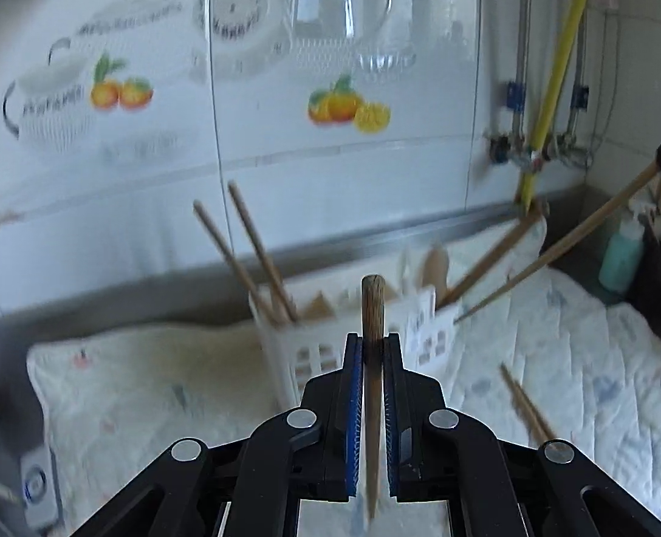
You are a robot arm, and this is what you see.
Which is nearest the camera out of the teal bottle at <621, 253> and the quilted cloth at <614, 374>?
1: the quilted cloth
2: the teal bottle

1

Can you tell how far the white slotted caddy at <310, 350> is from the camera?
1: 14.6 cm
2: 7.3 cm
3: 29.2 cm

3

Roughly how far is the quilted cloth at <614, 374> from the teal bottle at <621, 253> in the actual scene?
1: 13.0 cm
2: 24.1 cm

2

Calculate the distance from the spot at <616, 114> to the white slotted caddy at <310, 350>.
1: 140.8 cm
2: 66.3 cm

2

